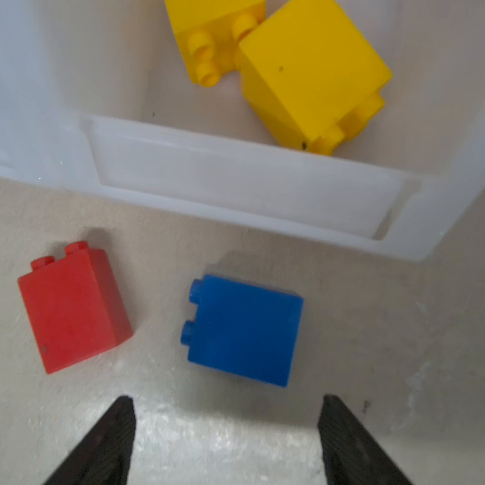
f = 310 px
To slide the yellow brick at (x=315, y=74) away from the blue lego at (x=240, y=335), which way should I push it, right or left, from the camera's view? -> Right.
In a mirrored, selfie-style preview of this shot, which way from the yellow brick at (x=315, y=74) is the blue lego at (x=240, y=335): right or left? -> Right.
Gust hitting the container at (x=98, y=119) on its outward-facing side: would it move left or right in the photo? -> Right.
